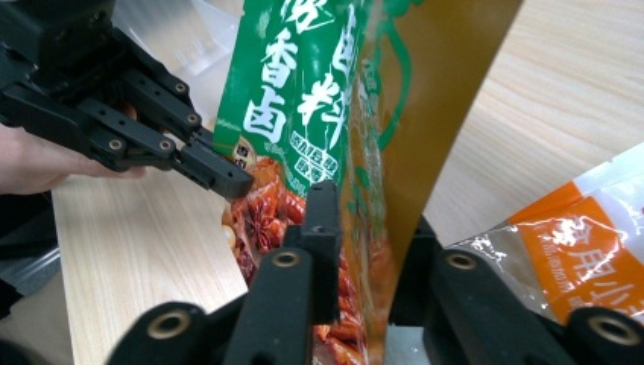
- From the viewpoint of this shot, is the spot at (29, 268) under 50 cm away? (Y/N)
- N.
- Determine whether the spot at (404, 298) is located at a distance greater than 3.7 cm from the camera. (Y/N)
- Y.
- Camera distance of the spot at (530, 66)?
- About 26.4 cm.
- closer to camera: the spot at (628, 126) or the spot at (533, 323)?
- The spot at (533, 323).
